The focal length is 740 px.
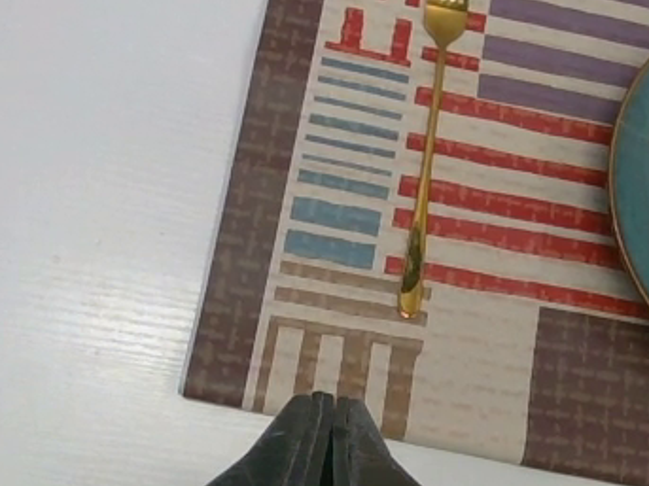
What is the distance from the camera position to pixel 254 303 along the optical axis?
1.197 feet

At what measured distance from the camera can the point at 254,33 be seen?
0.40m

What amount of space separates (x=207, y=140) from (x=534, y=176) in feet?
0.56

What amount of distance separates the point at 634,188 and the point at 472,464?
16.6cm

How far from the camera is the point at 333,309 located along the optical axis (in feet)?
1.21

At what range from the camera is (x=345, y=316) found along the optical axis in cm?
36.7

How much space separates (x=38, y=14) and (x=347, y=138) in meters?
0.17

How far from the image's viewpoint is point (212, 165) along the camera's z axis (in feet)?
1.25

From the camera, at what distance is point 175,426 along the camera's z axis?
0.35m

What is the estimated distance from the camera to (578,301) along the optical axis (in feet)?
1.25

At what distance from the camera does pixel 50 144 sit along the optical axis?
377mm

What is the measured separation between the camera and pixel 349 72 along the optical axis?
402mm

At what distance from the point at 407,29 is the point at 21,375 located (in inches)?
10.42

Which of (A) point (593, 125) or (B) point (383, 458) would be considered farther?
(A) point (593, 125)

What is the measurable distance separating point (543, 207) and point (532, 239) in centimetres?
1.9

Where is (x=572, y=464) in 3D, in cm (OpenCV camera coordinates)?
(12.5, 11.1, 35.7)

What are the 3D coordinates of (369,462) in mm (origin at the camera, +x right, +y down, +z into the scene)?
(7, 32, 104)

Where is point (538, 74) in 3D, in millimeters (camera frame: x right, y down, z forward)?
(118, -92, 412)

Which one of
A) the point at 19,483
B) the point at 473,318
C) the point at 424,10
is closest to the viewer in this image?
the point at 19,483

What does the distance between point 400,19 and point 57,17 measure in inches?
6.98

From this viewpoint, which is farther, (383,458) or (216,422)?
(216,422)

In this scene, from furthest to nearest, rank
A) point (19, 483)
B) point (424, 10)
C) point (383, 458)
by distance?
point (424, 10) → point (19, 483) → point (383, 458)

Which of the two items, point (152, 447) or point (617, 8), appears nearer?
point (152, 447)
